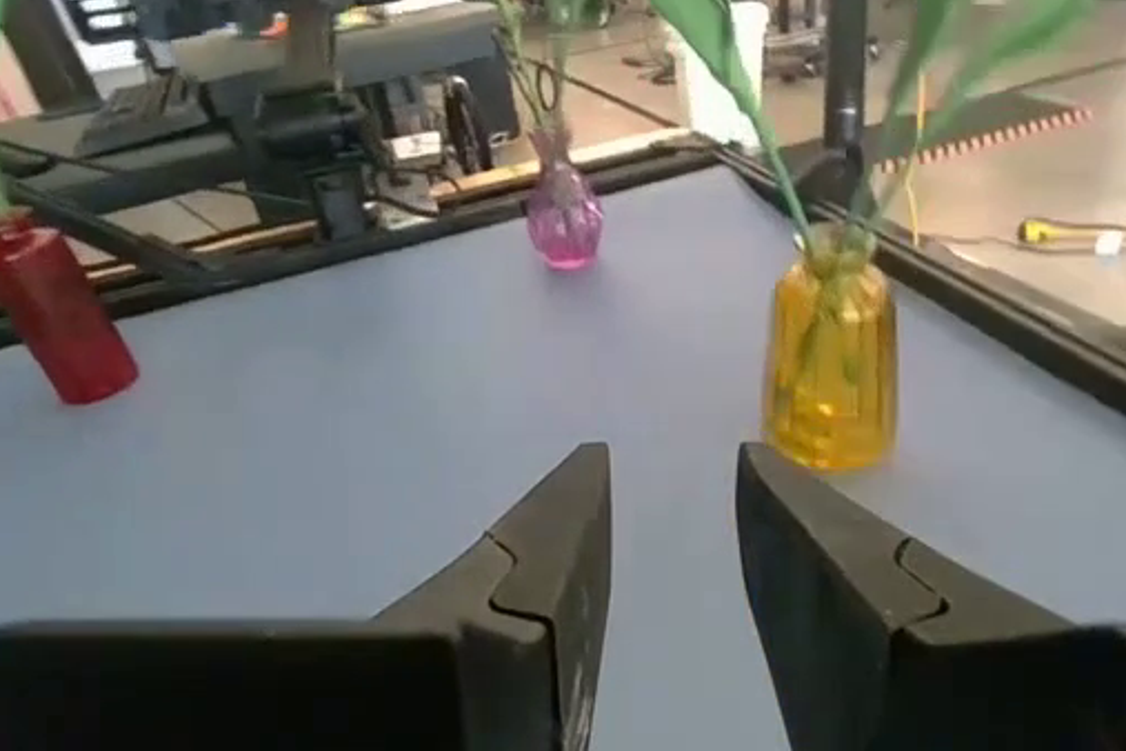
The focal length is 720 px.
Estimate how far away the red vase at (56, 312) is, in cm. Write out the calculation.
Real size ≈ 13.1 cm
Endpoints: (0, 222), (108, 395)
Size in pixels = √((108 − 0)² + (395 − 222)²) = 204 px
Depth = focal length × real size ÷ size in pixels = 720 × 13.1 ÷ 204 = 46.2 cm
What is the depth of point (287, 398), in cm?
48.0
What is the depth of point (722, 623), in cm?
28.8
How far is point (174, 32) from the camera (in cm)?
40.9
